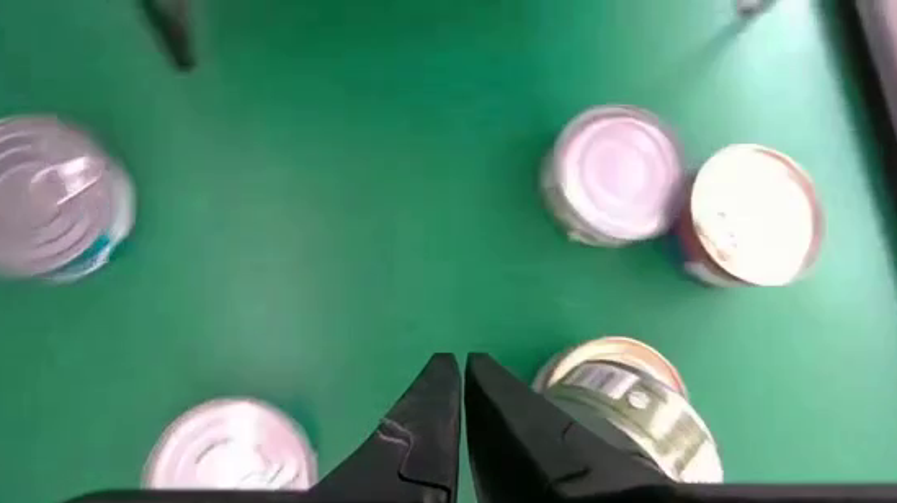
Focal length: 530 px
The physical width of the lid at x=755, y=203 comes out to 89 mm.
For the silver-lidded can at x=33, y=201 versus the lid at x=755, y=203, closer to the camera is the silver-lidded can.
